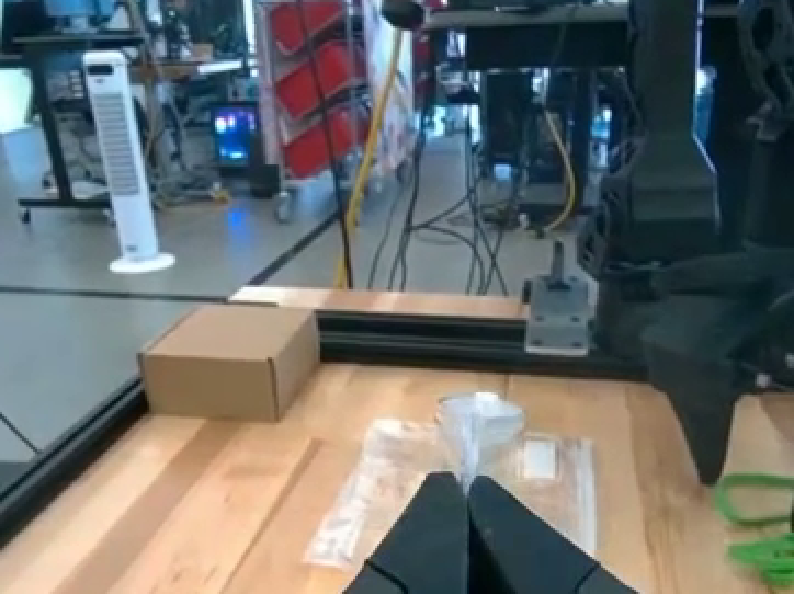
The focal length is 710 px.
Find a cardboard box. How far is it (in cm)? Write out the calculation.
Pixel: (227, 364)
Endpoints: (139, 362), (316, 362)
Size in the image = 316 - 139 = 177 px
Actual size ≈ 13.6 cm
Depth = focal length × actual size / size in the image = 710 × 13.6 / 177 = 54.6 cm
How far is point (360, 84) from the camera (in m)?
3.401
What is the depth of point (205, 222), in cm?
398.7
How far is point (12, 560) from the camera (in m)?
0.397
